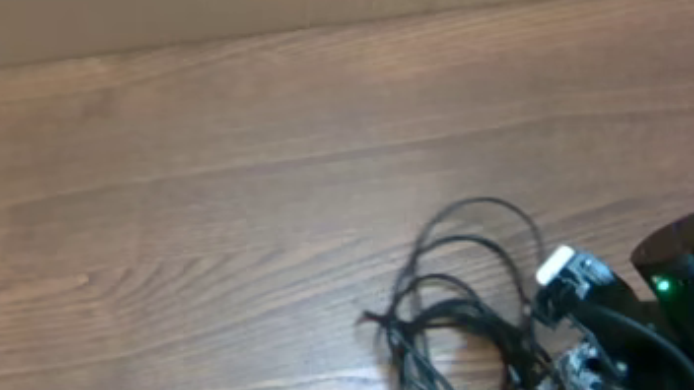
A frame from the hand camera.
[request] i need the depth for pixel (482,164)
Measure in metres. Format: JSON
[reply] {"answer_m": 0.674}
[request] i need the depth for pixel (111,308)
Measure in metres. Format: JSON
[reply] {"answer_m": 0.566}
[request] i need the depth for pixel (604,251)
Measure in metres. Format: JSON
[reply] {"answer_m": 0.647}
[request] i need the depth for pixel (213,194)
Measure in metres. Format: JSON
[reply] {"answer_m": 0.626}
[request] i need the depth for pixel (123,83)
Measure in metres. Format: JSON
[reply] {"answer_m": 0.669}
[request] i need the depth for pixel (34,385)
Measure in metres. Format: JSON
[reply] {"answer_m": 0.529}
